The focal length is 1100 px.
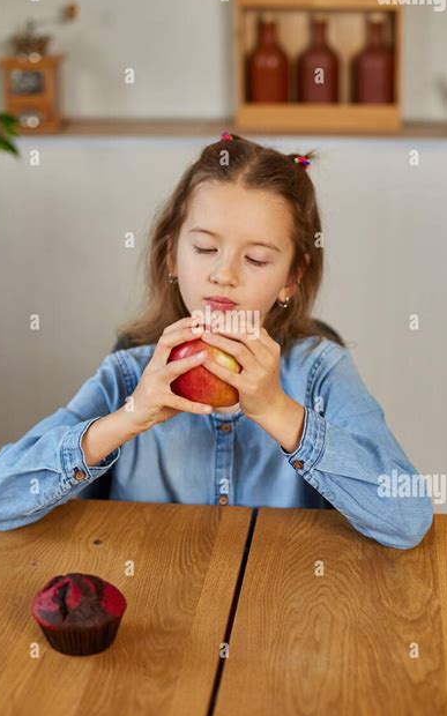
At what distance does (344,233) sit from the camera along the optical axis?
2967mm

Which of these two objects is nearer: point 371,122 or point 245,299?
point 245,299

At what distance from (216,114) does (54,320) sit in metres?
0.75

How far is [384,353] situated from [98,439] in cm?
165

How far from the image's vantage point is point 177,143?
115 inches

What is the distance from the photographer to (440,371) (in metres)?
3.04

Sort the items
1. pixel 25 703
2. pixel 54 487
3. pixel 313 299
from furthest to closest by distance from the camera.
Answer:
pixel 313 299, pixel 54 487, pixel 25 703

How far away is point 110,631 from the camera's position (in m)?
1.22

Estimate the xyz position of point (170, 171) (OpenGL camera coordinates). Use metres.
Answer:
(-0.14, 0.50, -2.98)

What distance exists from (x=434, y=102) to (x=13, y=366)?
4.65ft

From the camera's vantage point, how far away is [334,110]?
3.02 metres

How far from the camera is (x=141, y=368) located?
1.84 meters

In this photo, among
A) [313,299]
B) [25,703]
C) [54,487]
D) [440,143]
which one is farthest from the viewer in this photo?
[440,143]

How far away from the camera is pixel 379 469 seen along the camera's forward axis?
1544 millimetres

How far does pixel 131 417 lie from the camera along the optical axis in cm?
151

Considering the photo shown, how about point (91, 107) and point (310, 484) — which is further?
point (91, 107)

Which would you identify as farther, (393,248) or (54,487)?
(393,248)

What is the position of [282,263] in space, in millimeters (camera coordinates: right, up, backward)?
(91, 146, -1709)

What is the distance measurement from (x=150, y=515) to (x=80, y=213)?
1.58 m

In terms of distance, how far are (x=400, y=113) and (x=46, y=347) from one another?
1.18m

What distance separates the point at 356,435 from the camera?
161 centimetres

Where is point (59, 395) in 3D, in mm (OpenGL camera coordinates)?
(-476, -109, -3206)

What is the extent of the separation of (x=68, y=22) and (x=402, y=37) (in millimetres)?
939
